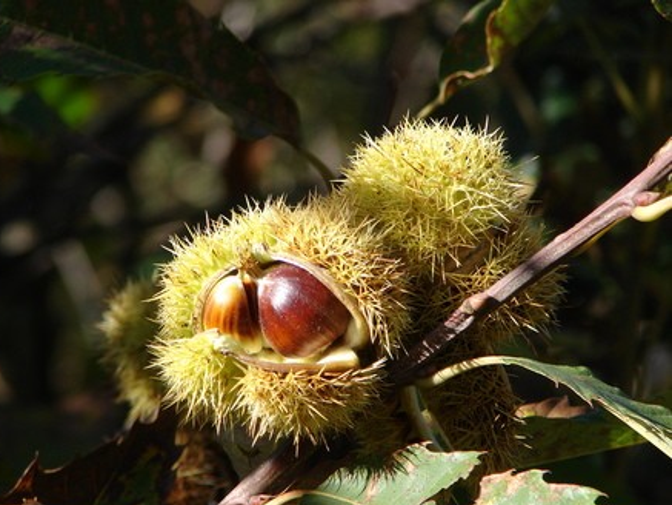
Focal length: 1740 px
[request] Would you mind estimating how wide the brown chestnut @ column 299, row 311 is? Give it in centimeters. No need to be exact.
[reply] 3
[request] How far is the brown chestnut @ column 299, row 311 from me, looking through this camera? Give it in centimeters. No need to be exact.
[reply] 48
